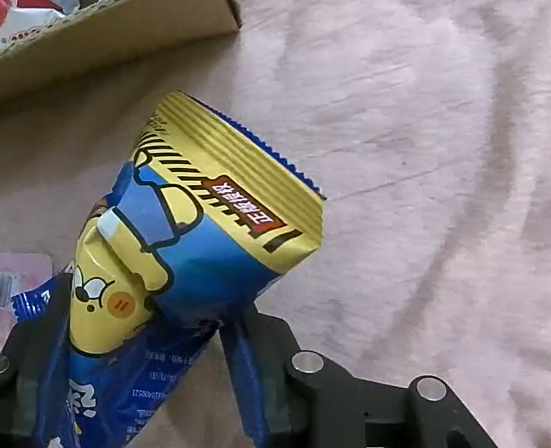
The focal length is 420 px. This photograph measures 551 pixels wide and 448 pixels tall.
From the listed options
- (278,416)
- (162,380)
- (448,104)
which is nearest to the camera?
(278,416)

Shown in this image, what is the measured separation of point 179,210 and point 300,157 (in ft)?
0.253

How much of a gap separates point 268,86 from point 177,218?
0.091 metres

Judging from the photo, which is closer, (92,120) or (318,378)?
(318,378)

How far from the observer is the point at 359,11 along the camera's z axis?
157mm

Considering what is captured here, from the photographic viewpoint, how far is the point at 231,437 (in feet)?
0.468

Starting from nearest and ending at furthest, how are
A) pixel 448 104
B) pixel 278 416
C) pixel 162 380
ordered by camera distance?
1. pixel 278 416
2. pixel 162 380
3. pixel 448 104

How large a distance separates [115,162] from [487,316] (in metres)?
0.155

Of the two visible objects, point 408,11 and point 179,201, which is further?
point 408,11

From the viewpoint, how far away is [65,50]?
105mm

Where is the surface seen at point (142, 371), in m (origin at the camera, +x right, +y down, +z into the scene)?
(-0.031, 0.037, 0.096)

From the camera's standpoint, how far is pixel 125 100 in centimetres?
16.2

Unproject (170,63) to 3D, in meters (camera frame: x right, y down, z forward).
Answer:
(-0.042, -0.066, 0.162)

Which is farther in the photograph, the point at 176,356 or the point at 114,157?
the point at 114,157

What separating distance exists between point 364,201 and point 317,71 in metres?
0.053

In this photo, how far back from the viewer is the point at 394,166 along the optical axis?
0.149 meters

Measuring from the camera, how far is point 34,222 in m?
0.160

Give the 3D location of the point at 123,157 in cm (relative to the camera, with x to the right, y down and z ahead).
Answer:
(-6.1, -2.6, 16.0)

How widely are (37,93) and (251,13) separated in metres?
0.104

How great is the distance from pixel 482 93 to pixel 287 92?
80 mm

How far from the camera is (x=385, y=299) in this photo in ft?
0.461

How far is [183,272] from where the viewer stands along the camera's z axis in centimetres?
8.6

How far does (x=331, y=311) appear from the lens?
0.142 metres
